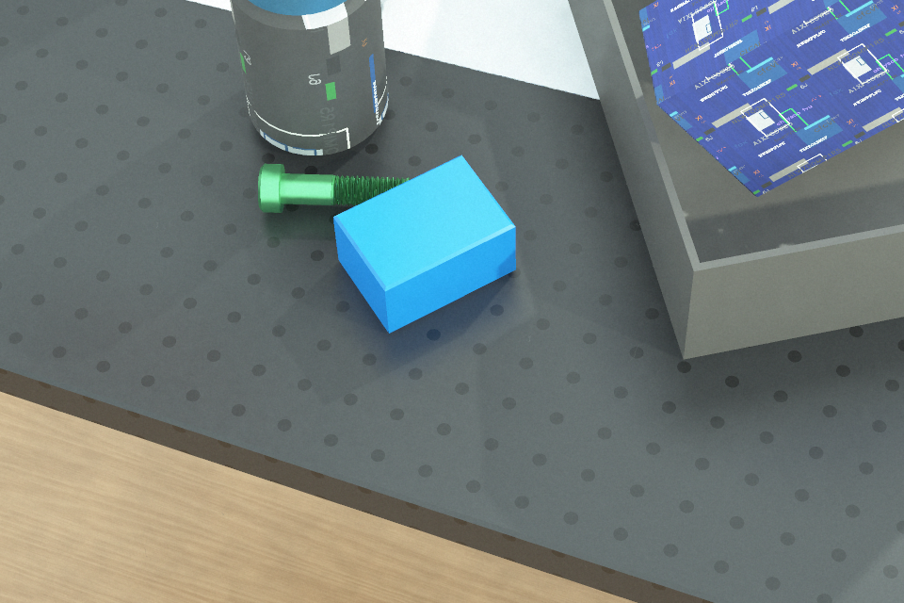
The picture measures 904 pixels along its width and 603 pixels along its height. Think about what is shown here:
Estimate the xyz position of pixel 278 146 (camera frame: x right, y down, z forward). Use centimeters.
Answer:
(-9.0, -8.0, 109.7)

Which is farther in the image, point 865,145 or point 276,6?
point 865,145

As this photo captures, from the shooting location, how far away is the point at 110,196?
1.091 meters

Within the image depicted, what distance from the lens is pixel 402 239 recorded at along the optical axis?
102.1 centimetres

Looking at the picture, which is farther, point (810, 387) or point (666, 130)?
point (666, 130)

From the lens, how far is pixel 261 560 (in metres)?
1.830

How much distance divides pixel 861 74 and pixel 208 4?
384mm

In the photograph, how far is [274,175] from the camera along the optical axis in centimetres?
106.4

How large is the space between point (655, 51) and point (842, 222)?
0.504ft

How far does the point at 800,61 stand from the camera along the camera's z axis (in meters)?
0.947

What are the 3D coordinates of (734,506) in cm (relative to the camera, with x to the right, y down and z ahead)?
(13.1, 9.5, 98.0)

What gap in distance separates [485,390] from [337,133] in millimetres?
162

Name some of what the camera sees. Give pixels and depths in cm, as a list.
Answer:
- block (426, 243): 102.0 cm

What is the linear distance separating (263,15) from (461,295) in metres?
0.168

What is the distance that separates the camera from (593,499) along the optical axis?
98.4 centimetres

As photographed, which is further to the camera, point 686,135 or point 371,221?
point 686,135

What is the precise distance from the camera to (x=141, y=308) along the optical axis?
105.1 cm

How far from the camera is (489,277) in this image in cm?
104.8
